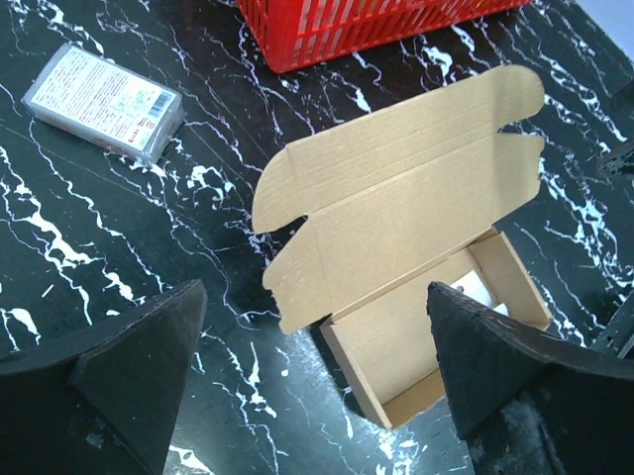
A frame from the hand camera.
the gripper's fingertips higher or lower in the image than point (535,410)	higher
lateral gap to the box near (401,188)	6 centimeters to the right
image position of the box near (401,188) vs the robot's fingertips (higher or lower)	higher
